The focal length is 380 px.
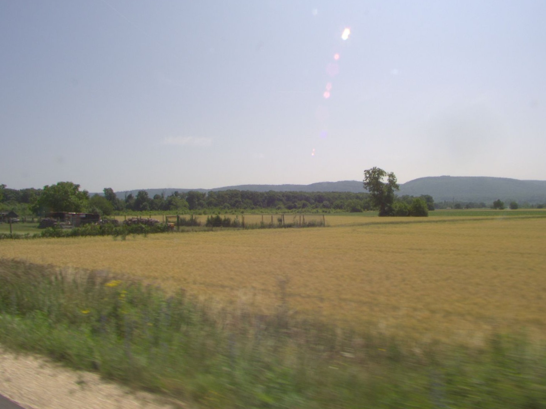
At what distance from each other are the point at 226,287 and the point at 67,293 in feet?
14.9

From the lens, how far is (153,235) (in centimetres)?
3197

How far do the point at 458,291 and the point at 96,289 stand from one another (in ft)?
26.6

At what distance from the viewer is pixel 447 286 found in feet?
31.6

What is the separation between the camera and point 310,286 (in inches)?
395

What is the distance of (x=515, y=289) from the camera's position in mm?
9389

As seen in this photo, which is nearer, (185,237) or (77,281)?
(77,281)

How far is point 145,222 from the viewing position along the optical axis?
44.3 meters

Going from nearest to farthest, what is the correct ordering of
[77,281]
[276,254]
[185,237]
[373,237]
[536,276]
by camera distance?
[77,281] < [536,276] < [276,254] < [373,237] < [185,237]

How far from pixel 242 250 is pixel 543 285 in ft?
44.9

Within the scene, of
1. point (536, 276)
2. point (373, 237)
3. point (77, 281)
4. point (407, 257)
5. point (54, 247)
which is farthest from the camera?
point (373, 237)

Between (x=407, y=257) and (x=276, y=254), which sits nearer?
(x=407, y=257)

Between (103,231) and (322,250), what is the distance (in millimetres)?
25528

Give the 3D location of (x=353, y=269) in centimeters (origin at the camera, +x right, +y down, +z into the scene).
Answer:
(270, 210, 1253)

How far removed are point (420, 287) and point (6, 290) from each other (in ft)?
30.0

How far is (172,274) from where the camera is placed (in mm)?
11722

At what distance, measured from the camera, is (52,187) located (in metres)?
71.7

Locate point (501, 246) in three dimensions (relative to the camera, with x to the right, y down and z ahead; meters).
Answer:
(11.91, 2.12, 19.01)

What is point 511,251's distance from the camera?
17047 mm

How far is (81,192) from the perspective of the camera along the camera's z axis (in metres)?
73.5

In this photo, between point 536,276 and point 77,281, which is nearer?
point 77,281

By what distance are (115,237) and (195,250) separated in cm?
1484

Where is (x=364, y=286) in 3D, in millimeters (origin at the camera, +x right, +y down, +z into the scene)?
(2371, 2031, 9579)
